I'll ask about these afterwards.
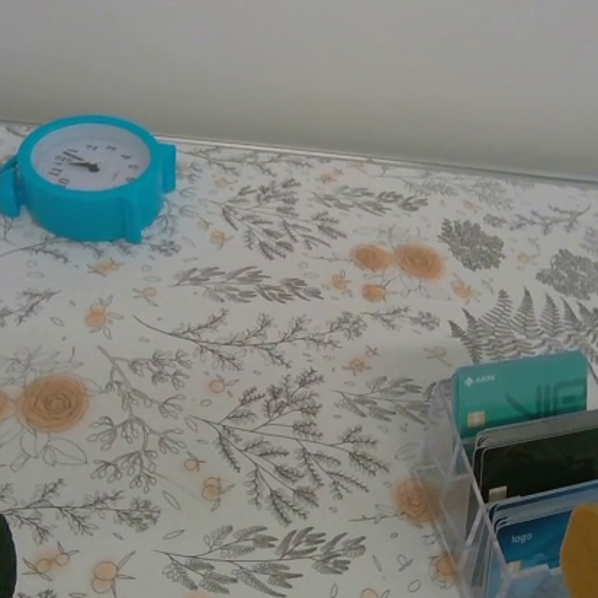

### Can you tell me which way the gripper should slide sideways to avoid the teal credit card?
left

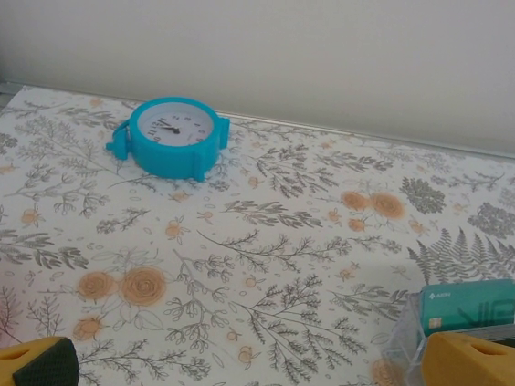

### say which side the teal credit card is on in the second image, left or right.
right

